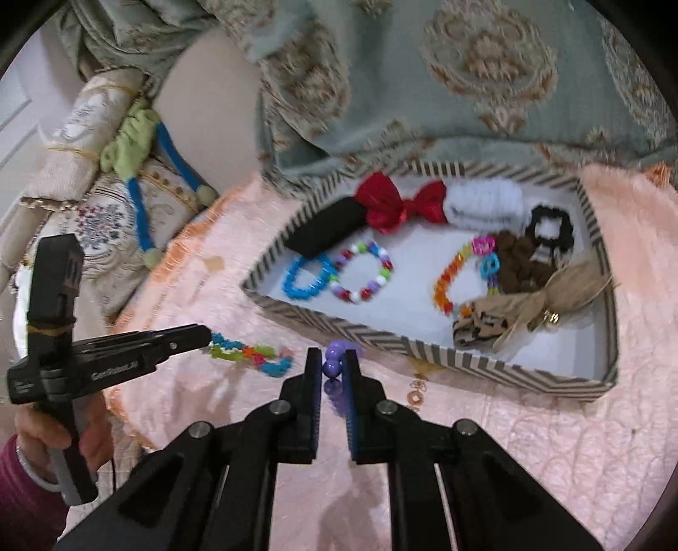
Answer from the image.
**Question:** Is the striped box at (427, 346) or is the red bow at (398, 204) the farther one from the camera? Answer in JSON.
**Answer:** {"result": "red bow"}

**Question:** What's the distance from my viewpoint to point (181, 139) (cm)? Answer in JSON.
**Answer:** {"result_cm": 64.3}

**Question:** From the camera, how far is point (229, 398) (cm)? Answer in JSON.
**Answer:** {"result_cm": 22.3}

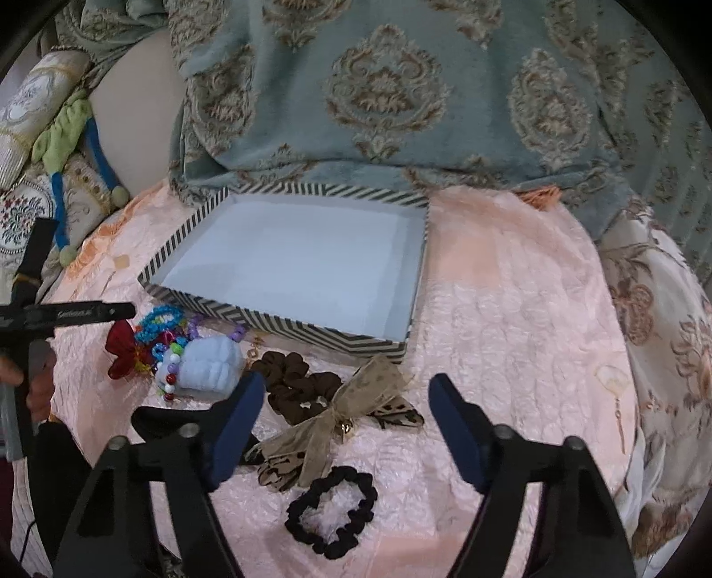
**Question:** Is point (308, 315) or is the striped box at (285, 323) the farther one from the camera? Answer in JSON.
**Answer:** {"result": "point (308, 315)"}

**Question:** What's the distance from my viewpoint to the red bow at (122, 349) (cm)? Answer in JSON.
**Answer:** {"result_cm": 22.9}

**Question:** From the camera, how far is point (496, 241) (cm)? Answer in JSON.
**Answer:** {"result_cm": 31.7}

